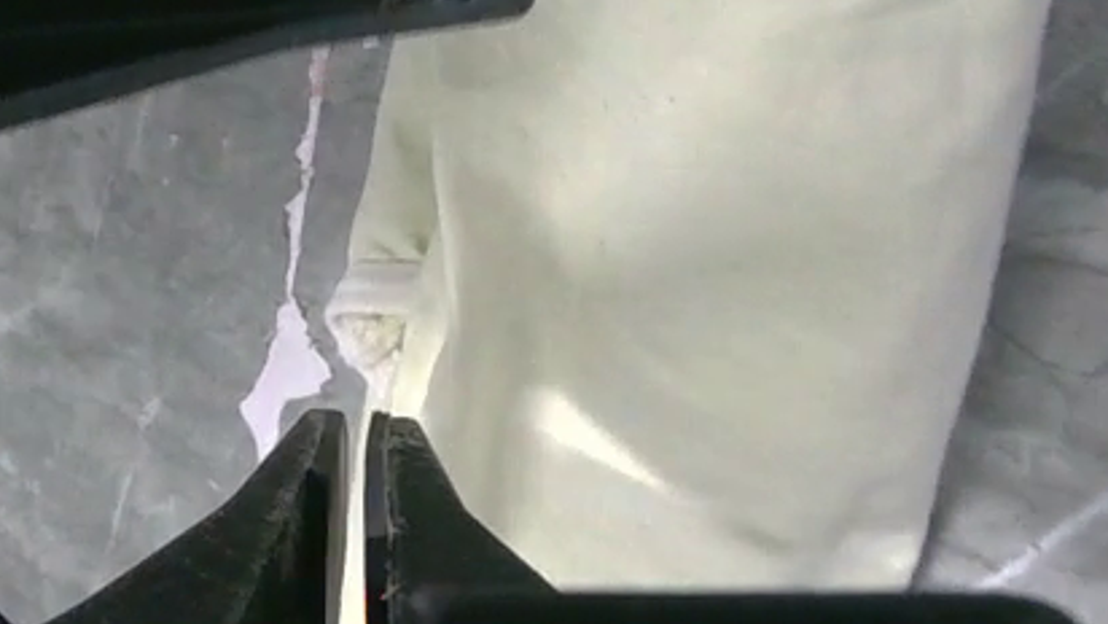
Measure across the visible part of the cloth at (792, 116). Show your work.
Actual size ≈ 8.1 cm
Opposite edges: (395, 62), (1018, 147)
Apparent size = √((1018 − 395)² + (147 − 62)²) = 629 px
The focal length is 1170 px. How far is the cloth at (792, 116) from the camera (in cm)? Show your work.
Depth = focal length × actual size / apparent size = 1170 × 8.1 / 629 = 15.1 cm
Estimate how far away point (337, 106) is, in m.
0.194
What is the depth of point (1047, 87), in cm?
13.1
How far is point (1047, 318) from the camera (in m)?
0.138
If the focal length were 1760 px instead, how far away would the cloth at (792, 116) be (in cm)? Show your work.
Depth = focal length × actual size / apparent size = 1760 × 8.1 / 629 = 22.7 cm
